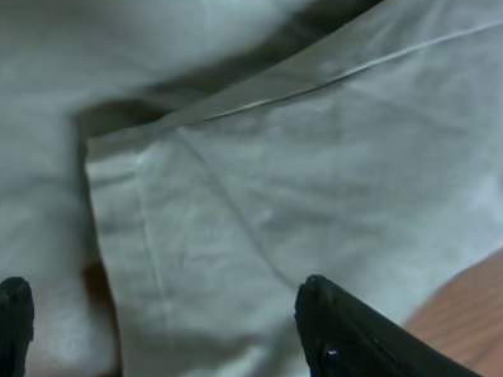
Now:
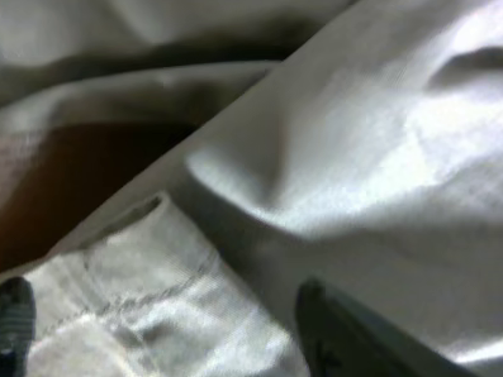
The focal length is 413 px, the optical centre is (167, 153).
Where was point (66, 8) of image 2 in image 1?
[54, 238]
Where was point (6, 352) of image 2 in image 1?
on the gripper
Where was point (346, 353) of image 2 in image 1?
on the gripper
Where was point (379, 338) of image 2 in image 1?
on the gripper
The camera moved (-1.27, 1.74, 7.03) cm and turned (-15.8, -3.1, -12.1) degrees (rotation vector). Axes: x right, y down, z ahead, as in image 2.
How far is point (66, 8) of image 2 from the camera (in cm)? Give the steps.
Match in image 1: (54, 238)
Lens distortion: small
Corrected for the turn = (54, 238) rotated by (15.8, 3.1, 12.1) degrees = (76, 101)
Disparity in y = 101 - 8 = 93 px
Pixels from centre = 101 - 153 = -52 px
Depth = (focal length * move down - pixels from centre * move ahead) / disparity = (413 * 1.74 - (-52) * 7.03) / 93 = (718.62 - (-365.56)) / 93 = 1084.18 / 93 = 11.7 cm
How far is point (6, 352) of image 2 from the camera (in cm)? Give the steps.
Match in image 1: it moves with the camera, so can't triangulate
Depth by eye: about 8.8 cm
